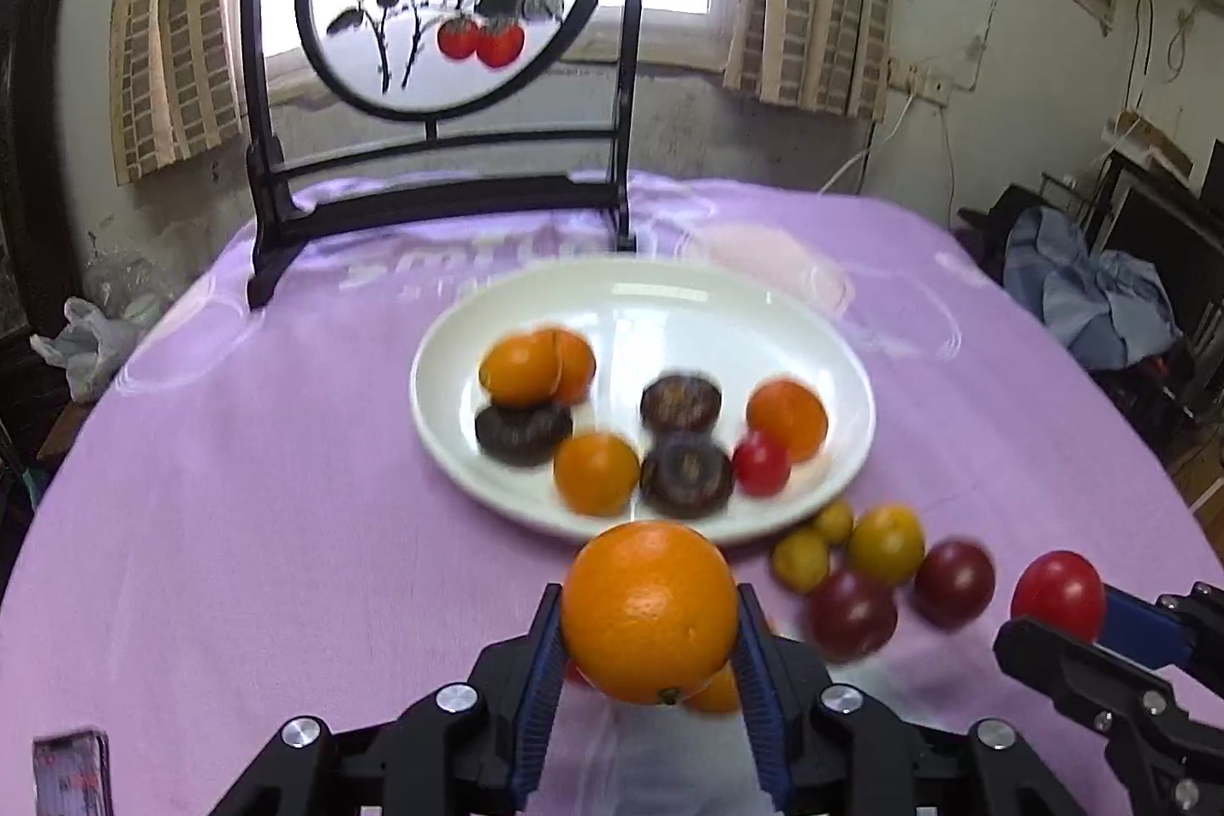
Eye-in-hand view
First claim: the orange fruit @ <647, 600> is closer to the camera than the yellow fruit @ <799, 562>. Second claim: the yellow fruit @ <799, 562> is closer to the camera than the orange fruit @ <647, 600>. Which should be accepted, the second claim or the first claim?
the first claim
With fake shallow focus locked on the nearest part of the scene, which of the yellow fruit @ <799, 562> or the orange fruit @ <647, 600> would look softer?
the yellow fruit
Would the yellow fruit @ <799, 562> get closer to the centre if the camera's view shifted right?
yes
